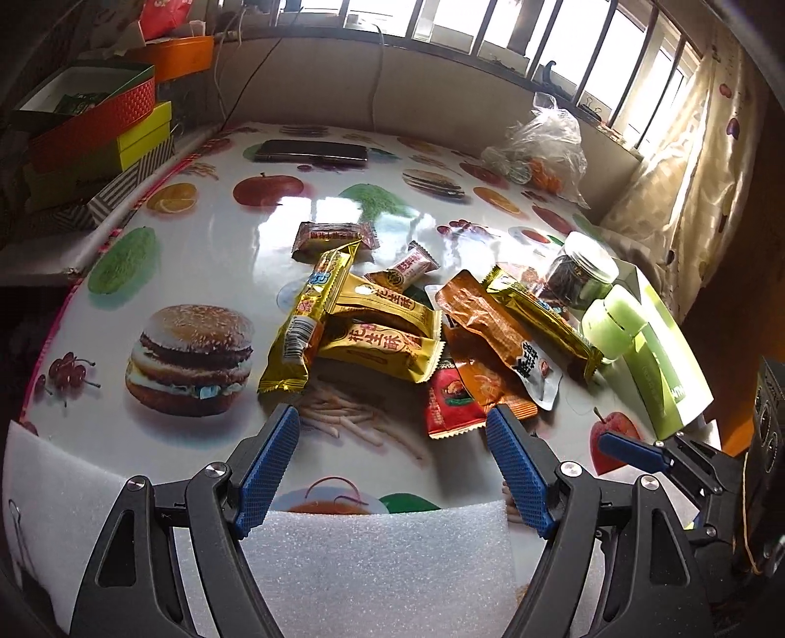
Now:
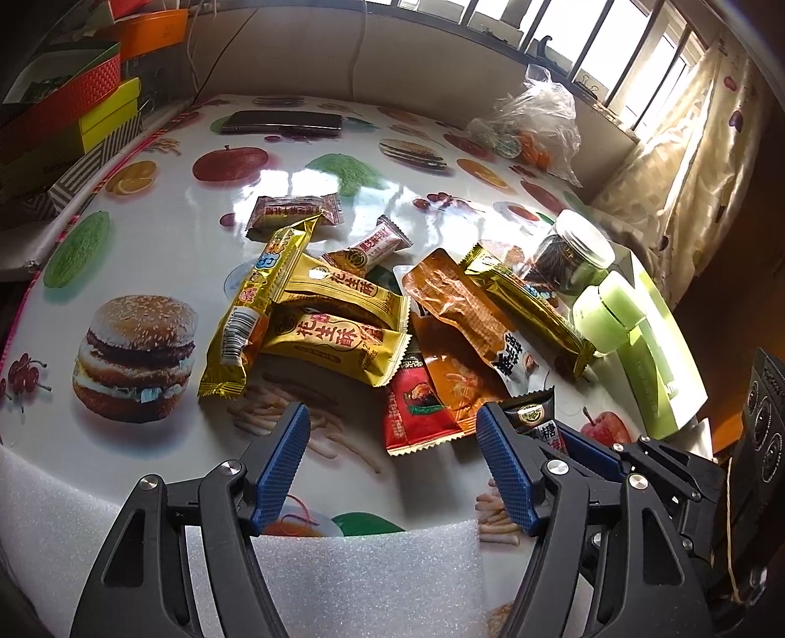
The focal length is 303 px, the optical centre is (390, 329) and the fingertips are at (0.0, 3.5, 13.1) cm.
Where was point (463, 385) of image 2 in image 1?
[489, 384]
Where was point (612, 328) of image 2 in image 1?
[617, 336]
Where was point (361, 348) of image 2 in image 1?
[405, 351]
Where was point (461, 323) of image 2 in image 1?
[485, 333]
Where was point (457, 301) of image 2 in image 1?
[480, 314]
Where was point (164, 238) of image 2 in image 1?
[213, 255]
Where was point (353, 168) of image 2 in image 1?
[381, 197]
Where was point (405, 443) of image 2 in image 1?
[443, 429]
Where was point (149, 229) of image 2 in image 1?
[196, 246]
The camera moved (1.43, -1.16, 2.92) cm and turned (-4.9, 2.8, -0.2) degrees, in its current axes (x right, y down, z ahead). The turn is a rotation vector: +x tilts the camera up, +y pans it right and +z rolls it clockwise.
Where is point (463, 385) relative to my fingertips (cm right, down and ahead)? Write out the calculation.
Same point in image 1: (489, 384)
Lens distortion: too large to triangulate
Depth by eye ≈ 16.9 cm
Right of the camera ≈ 4.3 cm
Down from the camera ≈ 3.2 cm
Offset = (right, down, depth) - fingertips = (4.3, 3.2, 16.9) - (0.0, 3.5, 13.1) = (4.3, -0.3, 3.8) cm
Is that point where the fingertips would close? no
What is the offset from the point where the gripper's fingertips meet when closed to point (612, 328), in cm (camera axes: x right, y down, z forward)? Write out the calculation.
Same point in image 1: (617, 336)
Lens distortion: too large to triangulate
Depth by eye ≈ 19.6 cm
Right of the camera ≈ 18.0 cm
Down from the camera ≈ -0.1 cm
Offset = (right, down, depth) - fingertips = (18.0, -0.1, 19.6) - (0.0, 3.5, 13.1) = (18.0, -3.6, 6.5) cm
Is that point where the fingertips would close? no
